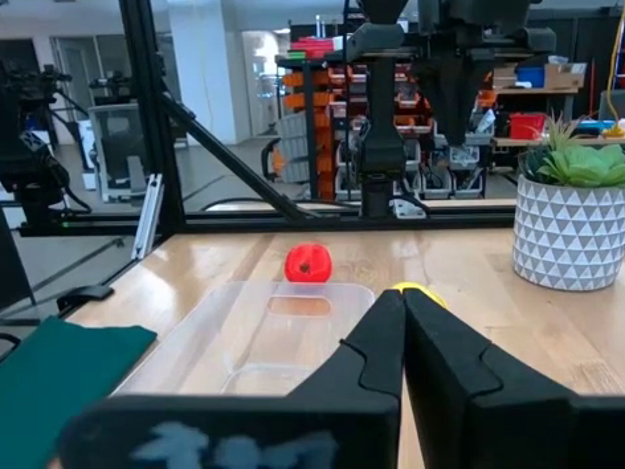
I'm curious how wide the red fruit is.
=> I'd estimate 57 millimeters.
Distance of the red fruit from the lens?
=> That's 526 millimeters.
